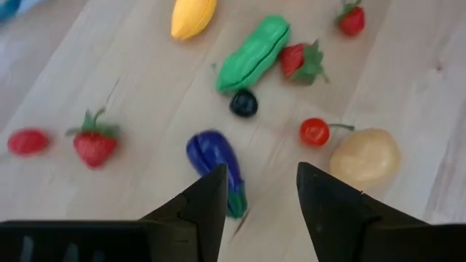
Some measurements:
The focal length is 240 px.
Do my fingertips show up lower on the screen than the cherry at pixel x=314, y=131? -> Yes.
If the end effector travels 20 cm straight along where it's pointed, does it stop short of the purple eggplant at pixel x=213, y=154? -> no
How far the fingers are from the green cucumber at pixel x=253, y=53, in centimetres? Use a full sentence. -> The separation between the fingertips and the green cucumber at pixel x=253, y=53 measures 12.6 cm.
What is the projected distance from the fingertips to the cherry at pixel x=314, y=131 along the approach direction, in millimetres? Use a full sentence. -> Counting only the direction the gripper points, the cherry at pixel x=314, y=131 is ahead of the jaw tips by 86 mm.
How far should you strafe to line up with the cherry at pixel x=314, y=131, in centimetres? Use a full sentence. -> In the left-right direction, the cherry at pixel x=314, y=131 is displaced from the claw by 5.4 cm to the right.
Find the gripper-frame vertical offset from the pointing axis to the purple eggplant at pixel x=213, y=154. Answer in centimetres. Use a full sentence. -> The up/down offset of the purple eggplant at pixel x=213, y=154 from the tool axis, in the end effector's frame, is 2.1 cm down.
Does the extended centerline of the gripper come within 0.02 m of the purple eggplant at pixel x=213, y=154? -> no
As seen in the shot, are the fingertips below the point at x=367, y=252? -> No.
